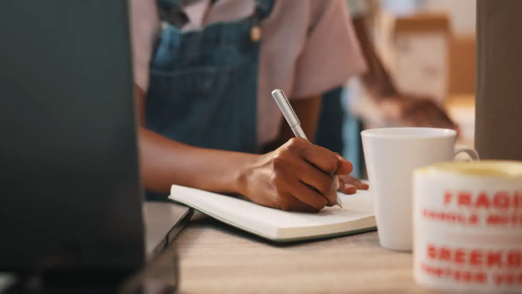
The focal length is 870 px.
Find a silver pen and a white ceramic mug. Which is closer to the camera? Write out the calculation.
Silver pen: at (293, 121), depth ~ 89.6 cm
White ceramic mug: at (398, 173), depth ~ 72.4 cm
Comparison: 72.4 < 89.6
Closer: white ceramic mug
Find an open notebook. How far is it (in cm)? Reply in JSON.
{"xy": [279, 218], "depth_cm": 81.3}
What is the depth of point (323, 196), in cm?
84.7
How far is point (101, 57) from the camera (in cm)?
61.7
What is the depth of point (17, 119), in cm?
63.3
